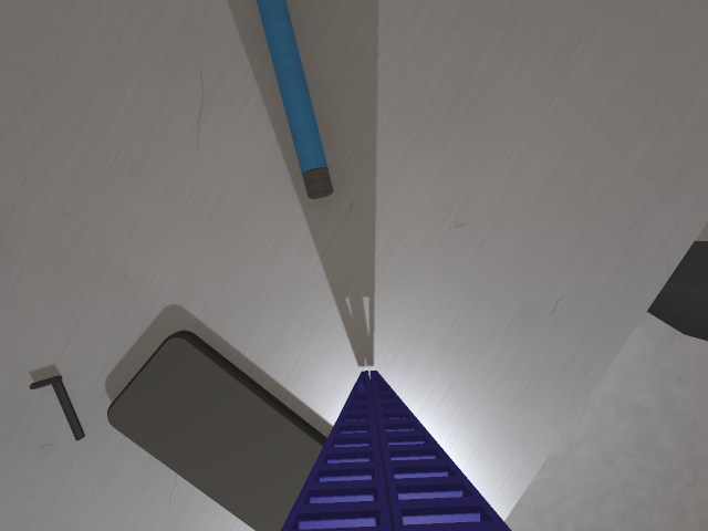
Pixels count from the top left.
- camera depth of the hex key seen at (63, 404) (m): 0.16
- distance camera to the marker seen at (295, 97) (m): 0.13
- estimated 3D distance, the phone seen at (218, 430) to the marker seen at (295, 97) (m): 0.19
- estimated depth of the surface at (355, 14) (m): 0.14
